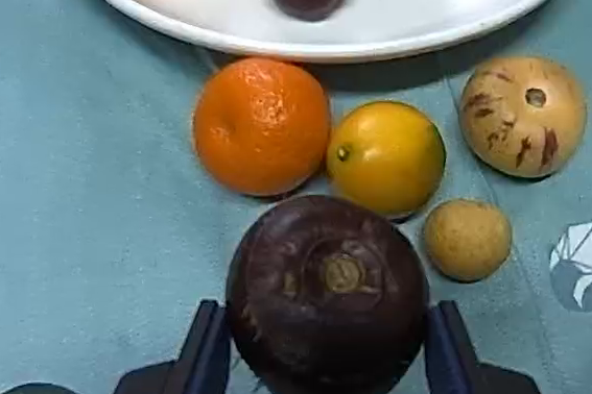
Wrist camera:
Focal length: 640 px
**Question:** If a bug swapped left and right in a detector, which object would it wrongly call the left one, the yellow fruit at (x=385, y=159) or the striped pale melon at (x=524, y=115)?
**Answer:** The striped pale melon

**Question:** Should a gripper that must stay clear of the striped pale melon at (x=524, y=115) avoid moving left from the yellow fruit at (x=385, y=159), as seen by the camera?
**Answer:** No

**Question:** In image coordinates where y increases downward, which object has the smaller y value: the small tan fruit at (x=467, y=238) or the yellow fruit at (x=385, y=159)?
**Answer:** The yellow fruit

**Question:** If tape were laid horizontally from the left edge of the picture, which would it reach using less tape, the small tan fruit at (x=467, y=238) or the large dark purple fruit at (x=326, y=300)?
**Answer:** The large dark purple fruit

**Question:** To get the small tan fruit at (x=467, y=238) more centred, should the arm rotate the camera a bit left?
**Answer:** No

